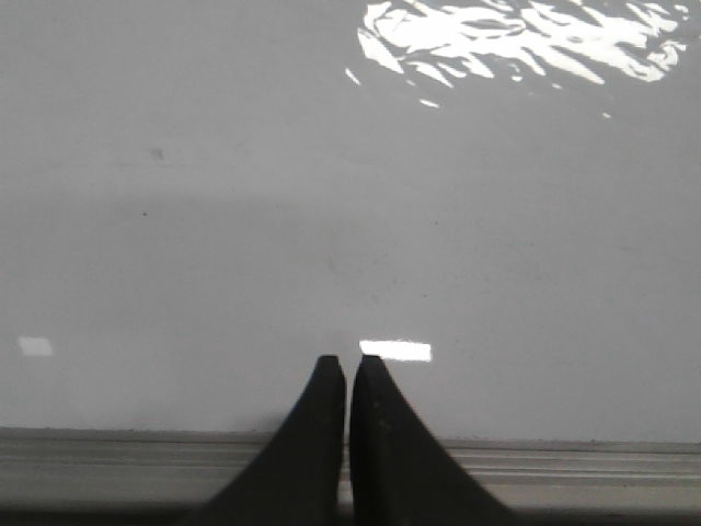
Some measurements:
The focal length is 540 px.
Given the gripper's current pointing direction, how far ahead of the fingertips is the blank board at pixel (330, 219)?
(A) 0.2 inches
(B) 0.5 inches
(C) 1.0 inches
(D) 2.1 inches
(D) 2.1 inches
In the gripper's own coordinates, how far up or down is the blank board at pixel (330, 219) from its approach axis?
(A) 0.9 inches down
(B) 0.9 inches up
(B) 0.9 inches up
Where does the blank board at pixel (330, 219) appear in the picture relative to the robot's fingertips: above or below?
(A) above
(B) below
(A) above
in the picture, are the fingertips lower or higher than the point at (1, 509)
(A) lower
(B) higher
(B) higher
